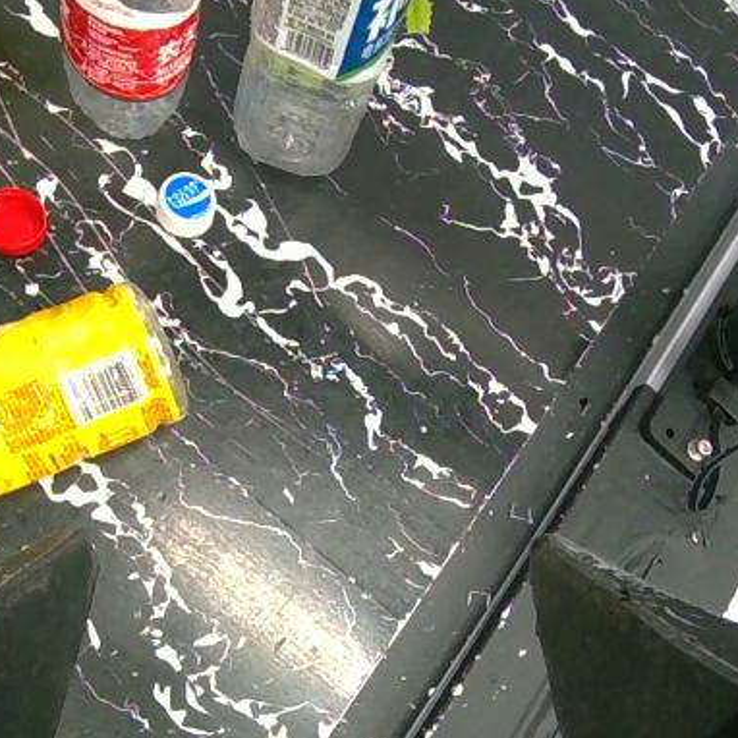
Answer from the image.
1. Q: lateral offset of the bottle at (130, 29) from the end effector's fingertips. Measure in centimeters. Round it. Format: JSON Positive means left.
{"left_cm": 8}
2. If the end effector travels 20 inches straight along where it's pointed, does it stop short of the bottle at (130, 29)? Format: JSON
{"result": false}
